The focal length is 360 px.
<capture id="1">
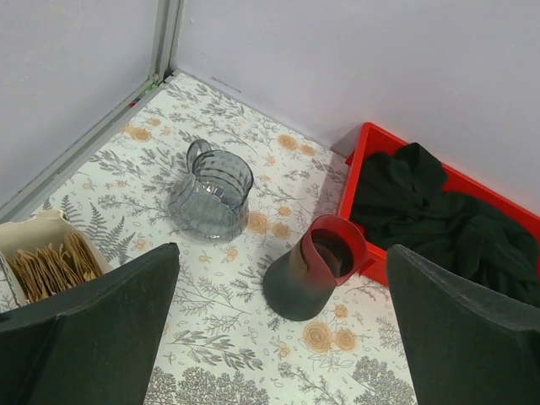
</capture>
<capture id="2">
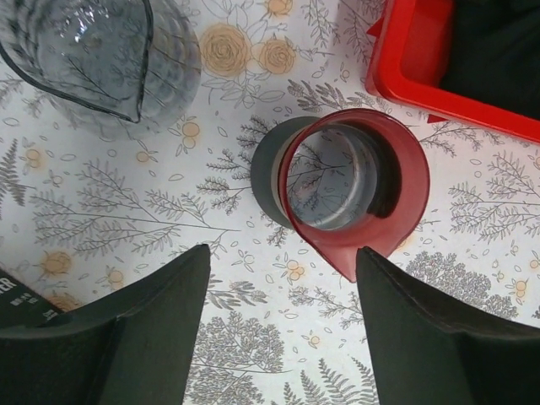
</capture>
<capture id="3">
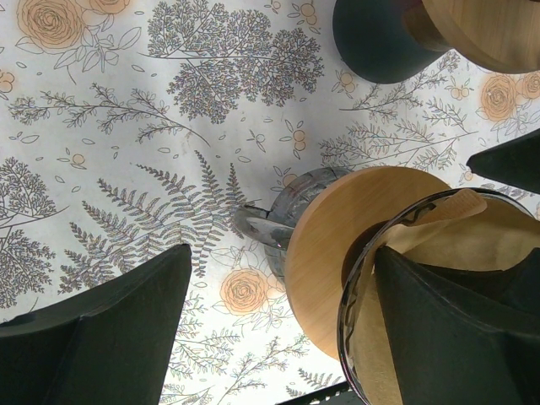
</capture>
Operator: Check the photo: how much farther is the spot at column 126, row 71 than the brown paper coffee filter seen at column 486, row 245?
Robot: roughly 4.5 inches
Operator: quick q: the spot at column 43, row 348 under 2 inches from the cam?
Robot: no
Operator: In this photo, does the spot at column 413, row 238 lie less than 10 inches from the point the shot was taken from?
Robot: yes
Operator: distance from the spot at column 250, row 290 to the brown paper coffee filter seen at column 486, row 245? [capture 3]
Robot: roughly 7.7 inches
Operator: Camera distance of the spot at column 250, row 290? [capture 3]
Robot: roughly 11.9 inches
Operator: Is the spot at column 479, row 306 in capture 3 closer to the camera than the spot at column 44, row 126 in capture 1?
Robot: yes
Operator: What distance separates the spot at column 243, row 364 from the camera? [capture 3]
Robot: roughly 12.2 inches
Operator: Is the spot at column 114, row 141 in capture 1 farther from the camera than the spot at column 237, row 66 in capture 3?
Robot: yes
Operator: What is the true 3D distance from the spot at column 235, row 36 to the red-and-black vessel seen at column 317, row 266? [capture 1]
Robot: roughly 17.8 inches
